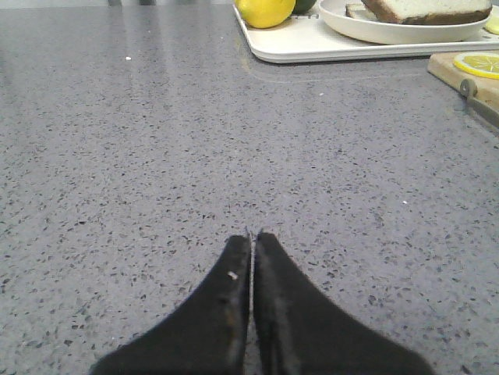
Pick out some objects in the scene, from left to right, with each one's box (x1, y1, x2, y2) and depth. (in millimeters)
1. white cutting board: [234, 5, 499, 63], 462 mm
2. white plate: [318, 0, 488, 45], 525 mm
3. wooden cutting board: [427, 52, 499, 110], 352 mm
4. lemon slice: [453, 52, 499, 80], 327 mm
5. knife: [459, 79, 499, 128], 308 mm

